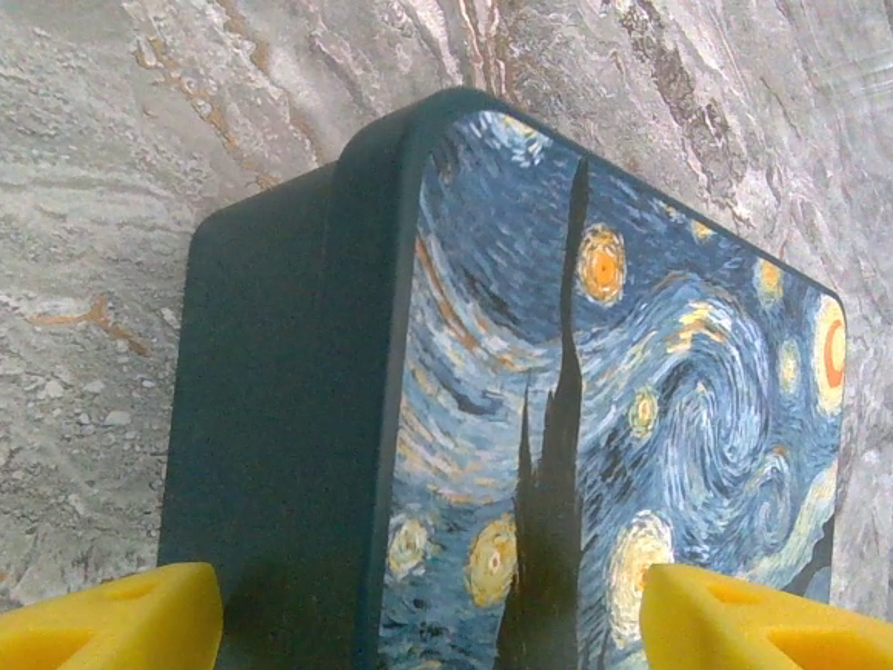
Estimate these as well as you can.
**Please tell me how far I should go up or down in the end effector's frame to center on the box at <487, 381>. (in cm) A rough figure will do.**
4 centimeters up

